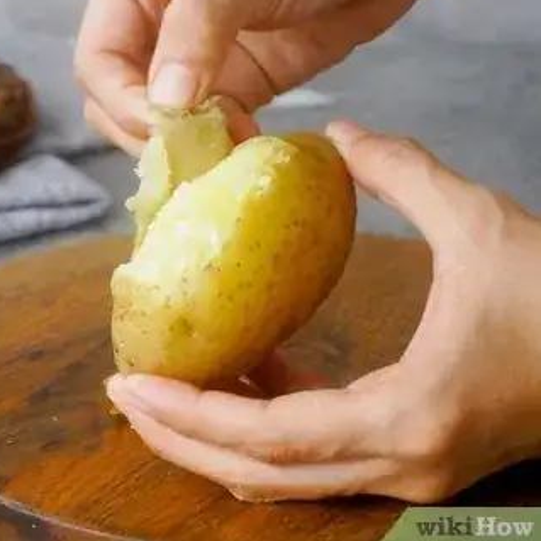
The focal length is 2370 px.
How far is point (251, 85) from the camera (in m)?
0.91
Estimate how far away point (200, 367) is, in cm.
70.8
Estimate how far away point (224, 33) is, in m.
0.74
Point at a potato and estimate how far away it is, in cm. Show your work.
Position in the image: (234, 262)
Endpoints: (128, 372), (338, 153)
Size in the image = sqrt((338 - 128)^2 + (372 - 153)^2) = 303 px
Physical size ≈ 9.0 cm
Distance = focal length * physical size / size in the image = 2370 * 9.0 / 303 = 70.4 cm
